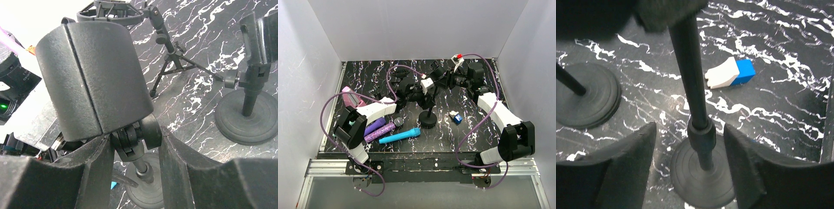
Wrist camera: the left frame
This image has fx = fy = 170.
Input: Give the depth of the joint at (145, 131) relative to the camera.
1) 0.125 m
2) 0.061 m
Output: 1
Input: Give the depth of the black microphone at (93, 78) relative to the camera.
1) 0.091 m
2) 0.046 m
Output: 1
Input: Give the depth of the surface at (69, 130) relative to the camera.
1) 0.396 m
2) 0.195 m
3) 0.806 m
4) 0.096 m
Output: 4
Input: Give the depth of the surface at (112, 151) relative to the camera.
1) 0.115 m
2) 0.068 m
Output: 1
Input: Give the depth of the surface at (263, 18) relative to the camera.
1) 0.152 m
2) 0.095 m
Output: 1
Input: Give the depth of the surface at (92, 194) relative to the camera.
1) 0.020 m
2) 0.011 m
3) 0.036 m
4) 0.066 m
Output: 4
